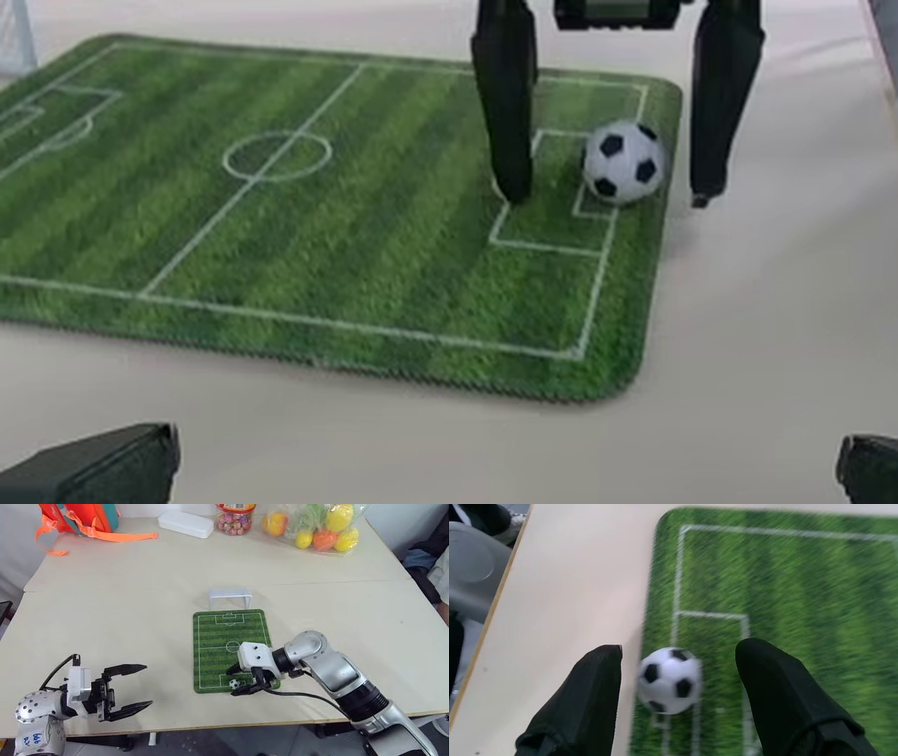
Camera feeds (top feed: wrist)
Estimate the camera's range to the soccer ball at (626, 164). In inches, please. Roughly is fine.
That's 10 in.
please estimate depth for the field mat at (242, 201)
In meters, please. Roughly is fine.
0.27 m, roughly.
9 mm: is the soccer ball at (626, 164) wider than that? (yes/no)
yes
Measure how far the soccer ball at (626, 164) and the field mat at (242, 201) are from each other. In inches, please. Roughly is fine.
About 4 in, straight-line.
